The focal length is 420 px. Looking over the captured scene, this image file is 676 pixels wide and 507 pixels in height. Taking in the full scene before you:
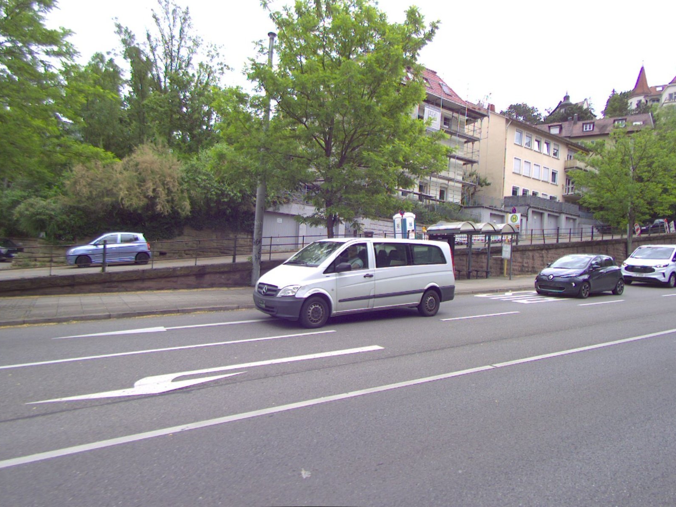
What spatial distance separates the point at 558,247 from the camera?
2787 cm

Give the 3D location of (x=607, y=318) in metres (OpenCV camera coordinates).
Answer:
(6.45, 1.50, 10.34)

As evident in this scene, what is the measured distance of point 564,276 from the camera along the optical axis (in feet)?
51.0

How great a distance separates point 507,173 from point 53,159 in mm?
42552

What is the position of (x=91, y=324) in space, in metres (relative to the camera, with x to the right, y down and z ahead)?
(-5.01, 1.38, 8.18)

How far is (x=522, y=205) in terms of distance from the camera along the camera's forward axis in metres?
41.4

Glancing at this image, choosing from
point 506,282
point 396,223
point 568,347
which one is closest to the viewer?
point 568,347

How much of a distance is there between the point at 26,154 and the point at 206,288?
6003 millimetres

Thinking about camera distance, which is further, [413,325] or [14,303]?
[14,303]

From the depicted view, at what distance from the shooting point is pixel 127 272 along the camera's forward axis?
1313cm

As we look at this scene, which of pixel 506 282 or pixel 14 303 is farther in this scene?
pixel 506 282

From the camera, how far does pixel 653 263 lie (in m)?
20.4

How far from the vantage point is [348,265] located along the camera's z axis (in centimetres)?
901

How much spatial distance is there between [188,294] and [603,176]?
31.2 metres

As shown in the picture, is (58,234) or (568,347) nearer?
(568,347)

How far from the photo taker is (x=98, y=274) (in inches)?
499

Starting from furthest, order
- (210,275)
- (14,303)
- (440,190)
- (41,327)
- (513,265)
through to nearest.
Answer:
(440,190) > (513,265) > (210,275) > (14,303) > (41,327)

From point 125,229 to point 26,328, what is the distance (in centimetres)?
1481

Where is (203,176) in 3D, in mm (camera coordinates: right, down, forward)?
(-6992, -3831, 21162)

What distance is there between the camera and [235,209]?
23950 mm

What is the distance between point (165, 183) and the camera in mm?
20555

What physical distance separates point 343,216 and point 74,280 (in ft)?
29.4

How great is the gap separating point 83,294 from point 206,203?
1343 cm
